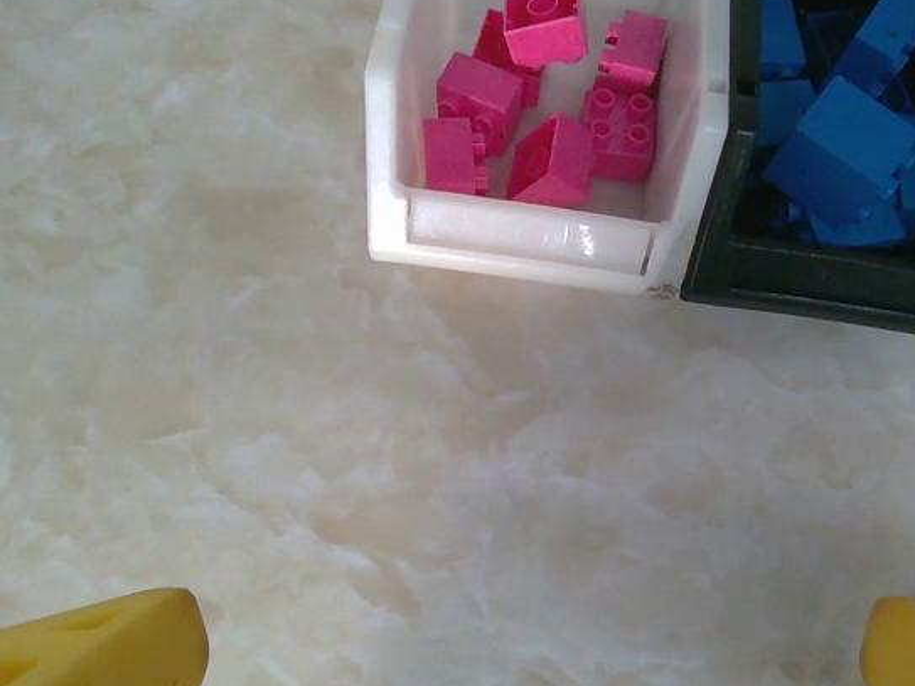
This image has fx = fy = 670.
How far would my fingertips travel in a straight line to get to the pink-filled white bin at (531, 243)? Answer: 175 mm.
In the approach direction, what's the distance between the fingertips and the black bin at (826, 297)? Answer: 176 mm.
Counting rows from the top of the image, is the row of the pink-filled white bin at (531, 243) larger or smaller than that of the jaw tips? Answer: Smaller.
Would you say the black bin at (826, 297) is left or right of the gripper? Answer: Right.
